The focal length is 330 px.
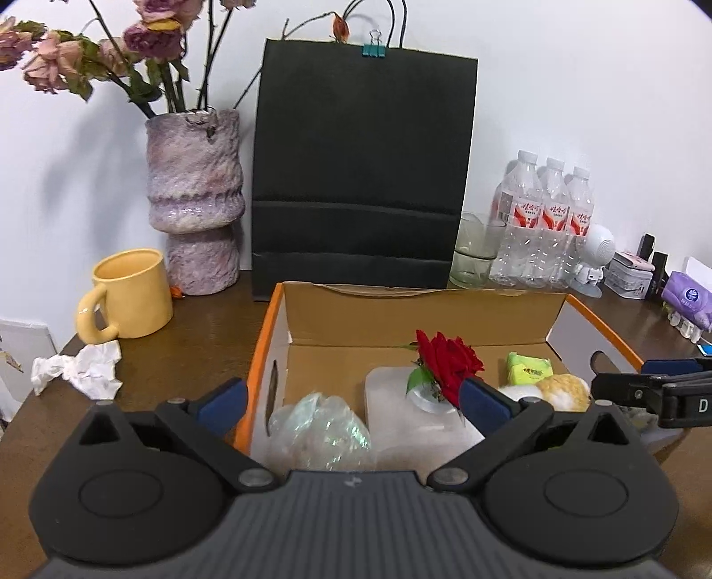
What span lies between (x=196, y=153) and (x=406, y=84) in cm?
24.8

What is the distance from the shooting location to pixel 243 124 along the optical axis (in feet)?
1.304

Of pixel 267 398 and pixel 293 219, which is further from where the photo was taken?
pixel 293 219

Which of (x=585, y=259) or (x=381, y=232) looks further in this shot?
(x=585, y=259)

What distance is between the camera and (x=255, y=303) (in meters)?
0.406

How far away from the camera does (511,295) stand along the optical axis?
0.324 meters

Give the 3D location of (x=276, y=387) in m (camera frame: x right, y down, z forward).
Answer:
(-0.059, 0.068, 0.242)

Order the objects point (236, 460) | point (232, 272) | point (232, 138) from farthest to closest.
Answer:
1. point (232, 272)
2. point (232, 138)
3. point (236, 460)

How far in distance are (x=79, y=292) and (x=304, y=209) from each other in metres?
0.511

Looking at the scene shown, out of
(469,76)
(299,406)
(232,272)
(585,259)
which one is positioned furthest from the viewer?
(585,259)

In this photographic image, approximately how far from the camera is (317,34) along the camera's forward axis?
0.345m

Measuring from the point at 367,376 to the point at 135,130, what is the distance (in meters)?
0.498

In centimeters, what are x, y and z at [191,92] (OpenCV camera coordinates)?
(-23.7, -30.0, 37.4)

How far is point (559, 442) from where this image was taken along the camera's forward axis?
3.01 inches

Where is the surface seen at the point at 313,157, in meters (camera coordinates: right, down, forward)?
(-0.045, -0.157, 0.346)

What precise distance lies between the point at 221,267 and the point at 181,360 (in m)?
0.154

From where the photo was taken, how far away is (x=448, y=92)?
0.313m

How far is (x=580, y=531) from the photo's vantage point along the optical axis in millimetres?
36

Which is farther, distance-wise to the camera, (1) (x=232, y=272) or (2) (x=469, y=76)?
(1) (x=232, y=272)

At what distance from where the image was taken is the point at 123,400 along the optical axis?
23.6cm

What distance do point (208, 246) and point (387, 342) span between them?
0.819 feet

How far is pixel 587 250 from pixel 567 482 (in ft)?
1.978

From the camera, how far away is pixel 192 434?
72 mm
